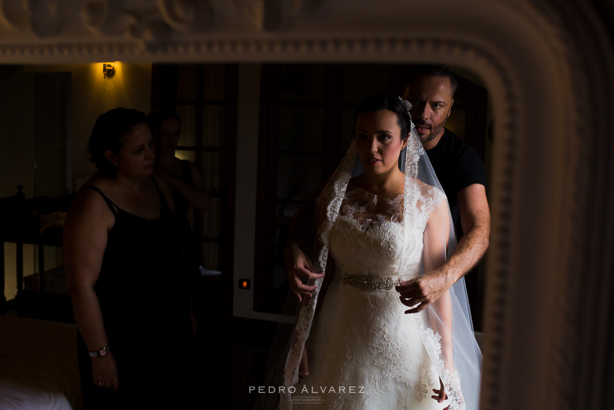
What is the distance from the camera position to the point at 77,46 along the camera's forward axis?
639 mm

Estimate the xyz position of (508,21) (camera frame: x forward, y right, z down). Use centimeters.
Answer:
(51, 21, -19)

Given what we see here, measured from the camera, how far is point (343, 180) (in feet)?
5.94

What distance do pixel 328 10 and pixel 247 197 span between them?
3.71m

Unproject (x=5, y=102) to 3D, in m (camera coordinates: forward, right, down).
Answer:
(4.68, -2.91, -0.98)

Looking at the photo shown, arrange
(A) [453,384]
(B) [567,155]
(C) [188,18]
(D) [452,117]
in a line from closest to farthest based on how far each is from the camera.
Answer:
(B) [567,155], (C) [188,18], (A) [453,384], (D) [452,117]

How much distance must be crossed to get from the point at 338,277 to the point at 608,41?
138cm

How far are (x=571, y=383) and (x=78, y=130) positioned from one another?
16.5ft

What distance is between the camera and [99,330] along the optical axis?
175 cm

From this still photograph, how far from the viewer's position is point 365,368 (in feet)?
5.29

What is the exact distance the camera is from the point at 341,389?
1.61 meters

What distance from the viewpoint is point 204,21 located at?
0.59 m

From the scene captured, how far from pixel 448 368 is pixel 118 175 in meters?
1.36

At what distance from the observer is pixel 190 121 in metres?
4.43

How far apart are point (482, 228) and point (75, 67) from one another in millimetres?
4347

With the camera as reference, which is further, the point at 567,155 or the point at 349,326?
the point at 349,326

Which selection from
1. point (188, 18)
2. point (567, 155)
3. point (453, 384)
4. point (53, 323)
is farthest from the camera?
point (53, 323)

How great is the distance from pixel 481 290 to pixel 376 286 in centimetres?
306

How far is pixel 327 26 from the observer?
554 mm

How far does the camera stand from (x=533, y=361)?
1.79ft

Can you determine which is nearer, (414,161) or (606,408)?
(606,408)

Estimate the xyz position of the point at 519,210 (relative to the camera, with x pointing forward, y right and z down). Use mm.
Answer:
(532, 233, 6)

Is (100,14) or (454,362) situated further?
(454,362)
